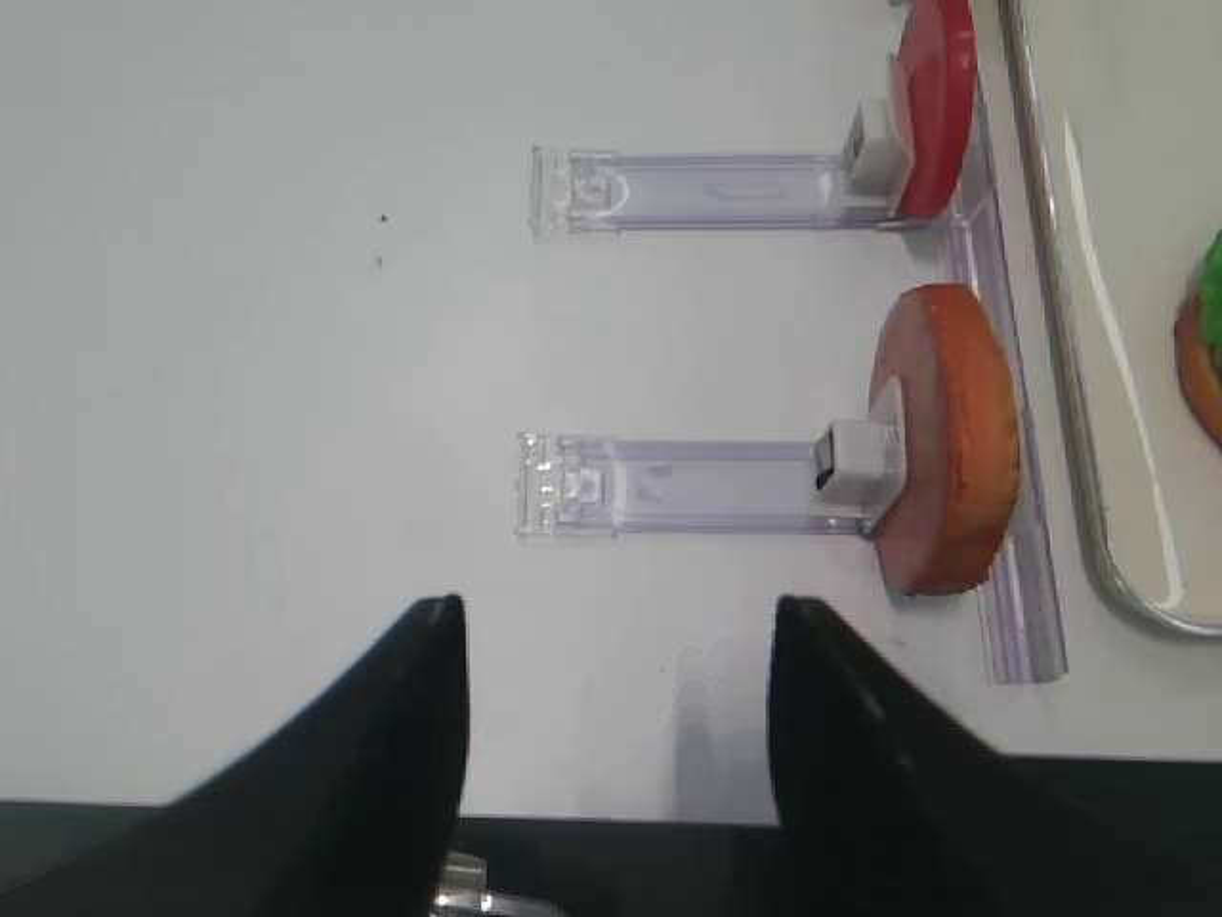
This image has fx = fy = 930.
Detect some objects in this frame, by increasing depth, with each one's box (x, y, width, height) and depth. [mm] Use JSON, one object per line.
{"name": "brown toy bun", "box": [871, 285, 149, 309], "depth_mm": 253}
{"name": "clear plastic rail", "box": [934, 92, 135, 592], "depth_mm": 324}
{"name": "clear plastic rail", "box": [517, 434, 344, 101], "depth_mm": 345}
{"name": "clear plastic rail", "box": [531, 147, 384, 90], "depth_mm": 389}

